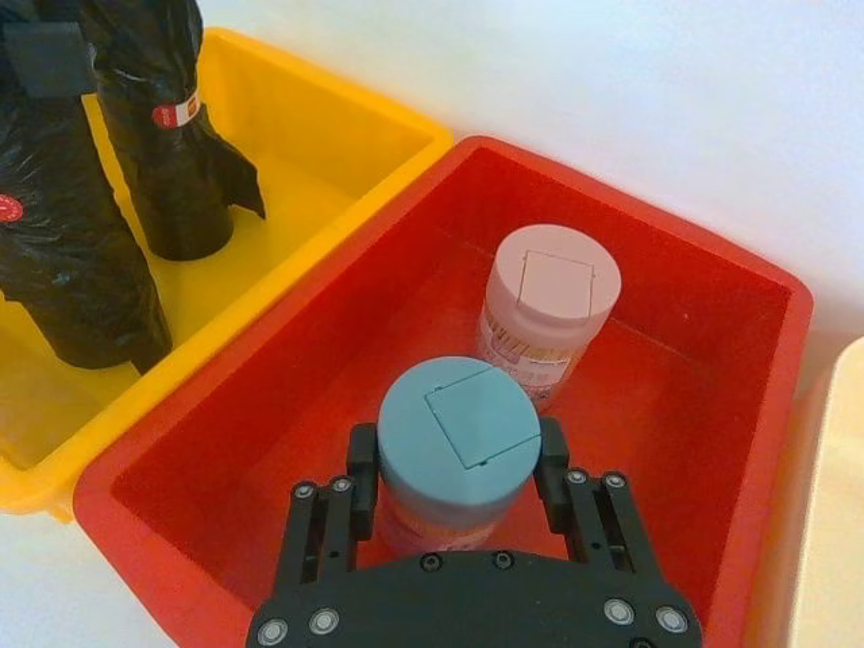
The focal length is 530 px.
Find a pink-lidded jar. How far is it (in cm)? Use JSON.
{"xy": [546, 304], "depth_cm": 19.4}
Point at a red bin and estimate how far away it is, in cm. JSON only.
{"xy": [702, 312], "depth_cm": 26.0}
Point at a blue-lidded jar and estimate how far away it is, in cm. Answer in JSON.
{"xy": [456, 432], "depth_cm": 14.8}
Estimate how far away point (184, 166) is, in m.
0.25
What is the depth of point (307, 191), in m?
0.33
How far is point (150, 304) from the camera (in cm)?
23.3
